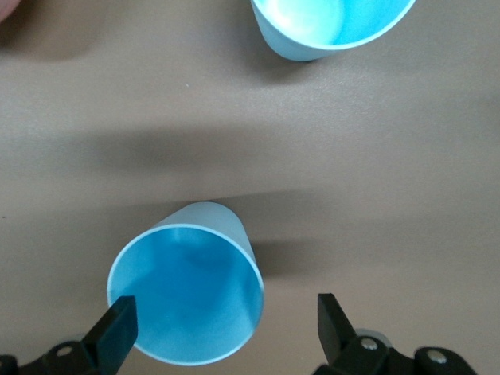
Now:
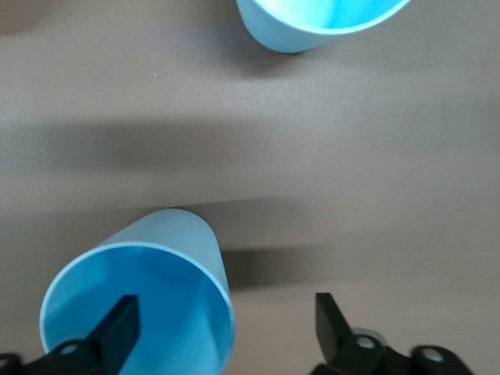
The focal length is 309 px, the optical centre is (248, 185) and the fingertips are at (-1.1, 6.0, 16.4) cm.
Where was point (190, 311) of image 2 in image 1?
[224, 290]
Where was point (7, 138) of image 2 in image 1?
[66, 145]
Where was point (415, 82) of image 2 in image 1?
[421, 81]
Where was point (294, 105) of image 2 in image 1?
[310, 107]
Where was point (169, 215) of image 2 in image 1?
[202, 207]
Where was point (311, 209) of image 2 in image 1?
[328, 200]
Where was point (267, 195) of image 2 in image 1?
[288, 188]
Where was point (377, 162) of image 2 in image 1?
[388, 155]
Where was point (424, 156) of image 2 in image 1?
[432, 148]
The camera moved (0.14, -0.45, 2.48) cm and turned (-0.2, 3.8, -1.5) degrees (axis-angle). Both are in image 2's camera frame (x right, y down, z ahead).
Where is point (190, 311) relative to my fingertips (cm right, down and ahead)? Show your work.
Same point in image 1: (224, 290)
Lens distortion: small
Corrected for the turn = (224, 290) rotated by (0.2, -3.8, 1.5) degrees = (201, 289)
Parallax in y = 289 − 311 = -22 px
Pixels from centre = 289 − 185 = 104 px
Depth = (focal length × move down − pixels from centre × move ahead) ÷ parallax = (309 × (-0.45) − 104 × 2.48) ÷ (-22) = (-139.05 − 257.92) ÷ (-22) = -396.97 ÷ (-22) = 18.0 cm
Right of the camera = (x − centre x) × depth ÷ focal length = (190 − 248) × 18.0 ÷ 309 = -3.4 cm
Down from the camera = (y − centre y) × depth ÷ focal length = (311 − 185) × 18.0 ÷ 309 = 7.3 cm
From the fingertips = (right, down, depth) − fingertips = (-3.4, 7.3, 18.0) − (-1.1, 6.0, 16.4) = (-2.3, 1.3, 1.6) cm
Between the fingers? maybe
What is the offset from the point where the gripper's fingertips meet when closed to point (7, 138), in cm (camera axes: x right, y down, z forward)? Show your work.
Same point in image 1: (66, 145)
Lens distortion: small
Corrected for the turn = (66, 145) rotated by (0.2, -3.8, 1.5) degrees = (38, 137)
Parallax in x = 38 − 7 = 31 px
Pixels from centre = 38 − 248 = -210 px
Depth = (focal length × move right − pixels from centre × move ahead) ÷ parallax = (309 × 0.14 − (-210) × 2.48) ÷ 31 = (43.26 − (-520.8)) ÷ 31 = 564.06 ÷ 31 = 18.2 cm
Right of the camera ≈ -14.4 cm
Down from the camera ≈ -2.9 cm
From the fingertips = (right, down, depth) − fingertips = (-14.4, -2.9, 18.2) − (-1.1, 6.0, 16.4) = (-13.3, -8.9, 1.8) cm
Between the fingers? no
